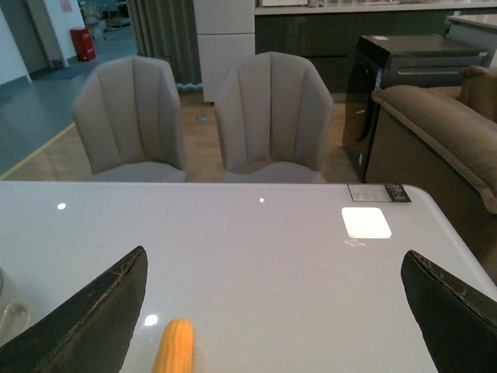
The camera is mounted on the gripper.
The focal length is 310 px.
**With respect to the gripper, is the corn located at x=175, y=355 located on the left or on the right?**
Left.

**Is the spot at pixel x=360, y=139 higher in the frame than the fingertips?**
Yes.

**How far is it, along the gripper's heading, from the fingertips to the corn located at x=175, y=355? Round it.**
0.14 m.

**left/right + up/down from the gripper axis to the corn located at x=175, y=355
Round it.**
Left: 0.10 m, down: 0.29 m.

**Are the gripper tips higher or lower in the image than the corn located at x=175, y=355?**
Higher.

